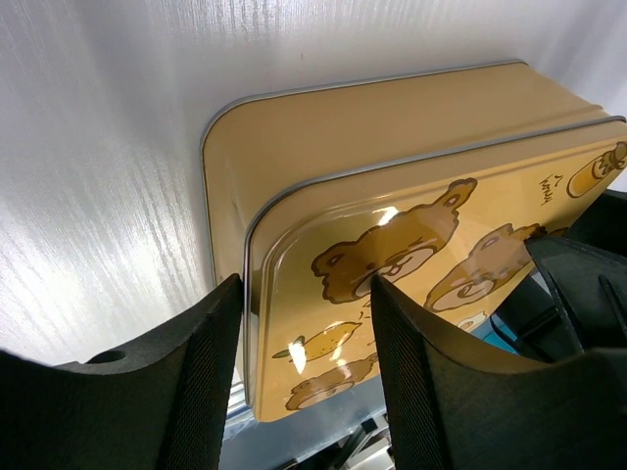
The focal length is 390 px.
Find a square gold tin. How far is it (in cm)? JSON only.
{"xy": [416, 180], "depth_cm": 12.0}
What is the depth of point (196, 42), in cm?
11.4
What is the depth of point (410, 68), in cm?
16.3
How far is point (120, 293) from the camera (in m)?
0.18
